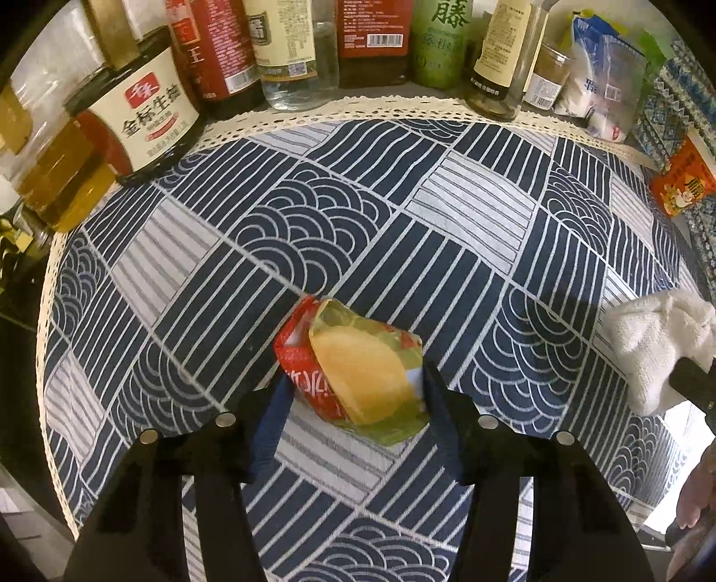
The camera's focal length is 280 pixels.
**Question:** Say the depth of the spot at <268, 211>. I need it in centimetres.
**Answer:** Around 15.5 centimetres.

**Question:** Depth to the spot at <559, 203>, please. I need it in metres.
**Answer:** About 0.163 metres.

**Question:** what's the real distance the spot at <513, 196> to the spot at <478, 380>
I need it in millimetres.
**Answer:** Roughly 128 millimetres in a straight line.

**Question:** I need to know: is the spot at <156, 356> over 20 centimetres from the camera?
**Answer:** no

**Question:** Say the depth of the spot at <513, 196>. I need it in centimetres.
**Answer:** The depth is 16.3 centimetres.

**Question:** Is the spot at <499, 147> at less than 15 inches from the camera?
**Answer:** yes

